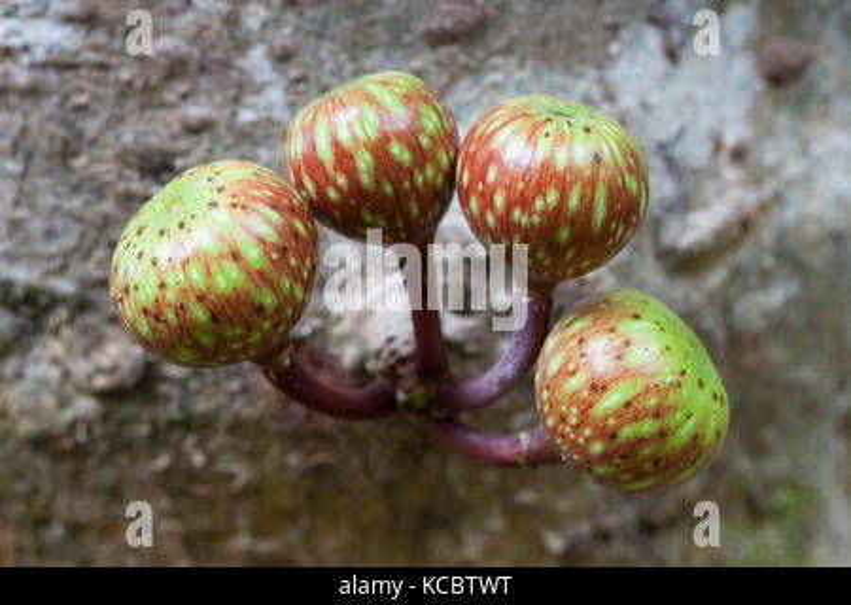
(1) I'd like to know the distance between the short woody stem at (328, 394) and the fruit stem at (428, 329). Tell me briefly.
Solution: ~0.018m
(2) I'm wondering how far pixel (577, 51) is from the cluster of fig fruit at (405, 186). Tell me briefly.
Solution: roughly 0.063m
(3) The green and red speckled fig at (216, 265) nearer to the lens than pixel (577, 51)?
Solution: yes
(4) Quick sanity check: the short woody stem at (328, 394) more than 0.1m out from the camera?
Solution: yes
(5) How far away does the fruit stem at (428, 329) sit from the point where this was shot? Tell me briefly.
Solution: Maybe 0.160m.
